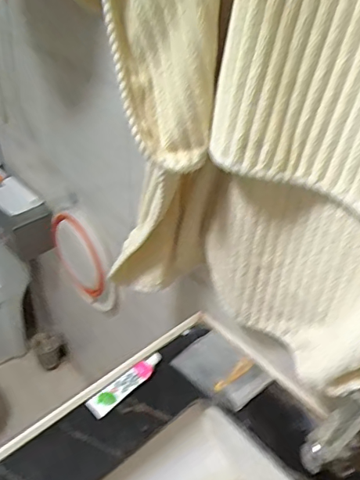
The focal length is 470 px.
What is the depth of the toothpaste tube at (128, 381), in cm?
78.5
